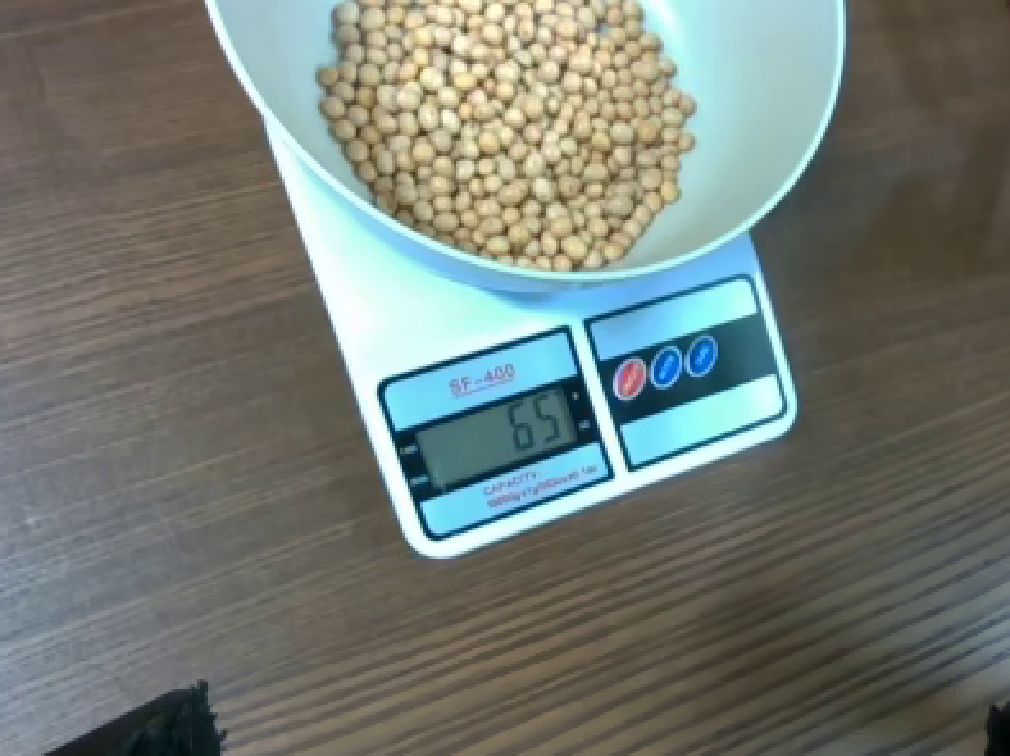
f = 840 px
Judging by the image, how wide do you think the display is? In millimetres, please. Just the number.
22

Next: overall length of the display. In millimetres, please. Just the number.
51

Estimate the camera's range to the bowl. In millimetres, please. Just the number.
268

